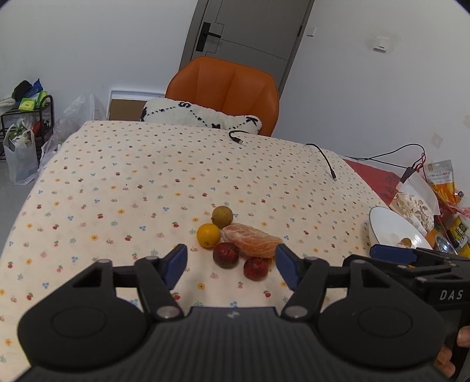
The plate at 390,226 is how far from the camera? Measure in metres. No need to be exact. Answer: 0.35 m
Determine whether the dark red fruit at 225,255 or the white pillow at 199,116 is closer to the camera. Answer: The dark red fruit
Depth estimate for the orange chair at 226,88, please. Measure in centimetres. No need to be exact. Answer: 87 cm
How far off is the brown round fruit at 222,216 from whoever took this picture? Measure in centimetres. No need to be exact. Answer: 24 cm
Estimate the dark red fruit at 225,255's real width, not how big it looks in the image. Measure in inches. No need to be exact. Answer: 1 in
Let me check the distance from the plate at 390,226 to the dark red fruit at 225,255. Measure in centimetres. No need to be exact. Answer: 35 cm
